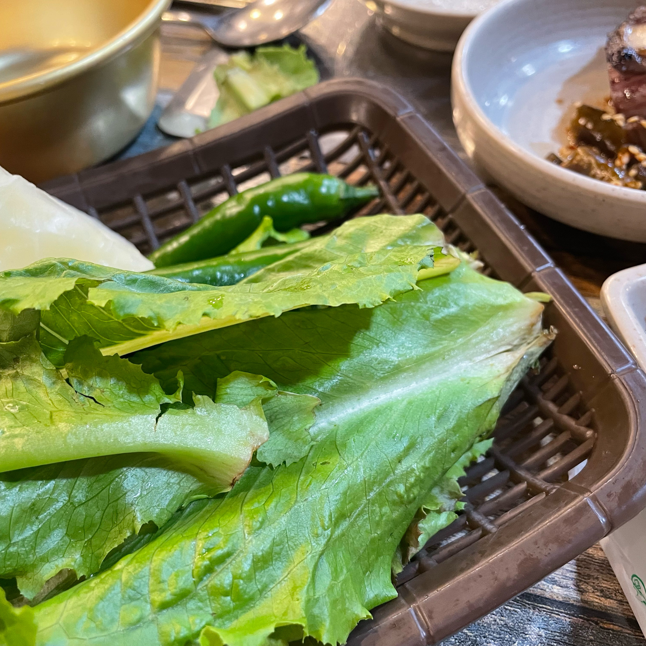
[INFO] camera-to-green chili pepper near (261, 203) distance (centimetres): 27.3
[INFO] point (432, 64) vs point (279, 151) farther: point (432, 64)
[INFO] point (127, 170) z-depth (centimetres): 27.0
[INFO] point (354, 100) → the green chili pepper near (261, 203) length (centimetres): 5.1
[INFO] point (354, 100) range from camera (centimetres): 27.6
[INFO] point-to-point distance point (432, 64)–point (127, 170) (centimetres): 16.4
